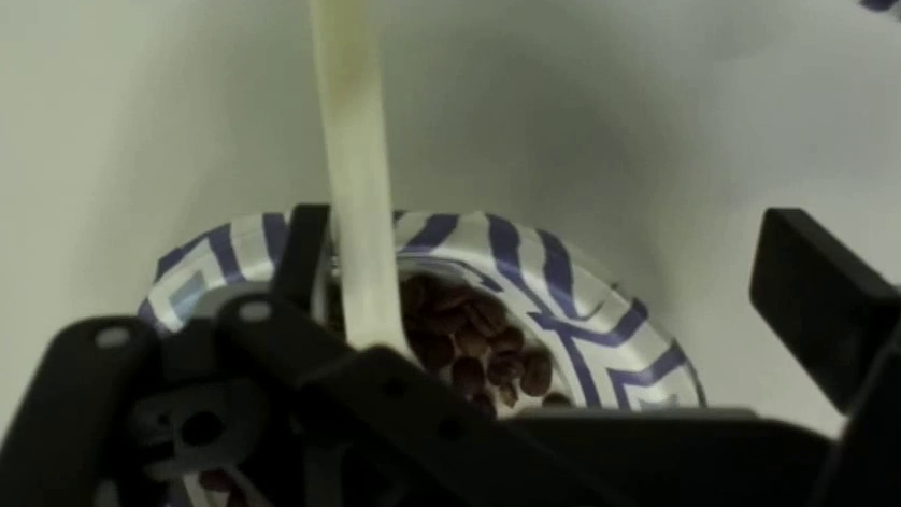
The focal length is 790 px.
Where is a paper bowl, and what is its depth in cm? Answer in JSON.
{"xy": [474, 235], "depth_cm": 16.2}
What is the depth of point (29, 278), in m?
0.200
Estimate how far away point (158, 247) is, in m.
0.197
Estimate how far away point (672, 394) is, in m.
0.164
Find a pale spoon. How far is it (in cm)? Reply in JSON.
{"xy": [356, 164], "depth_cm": 15.5}
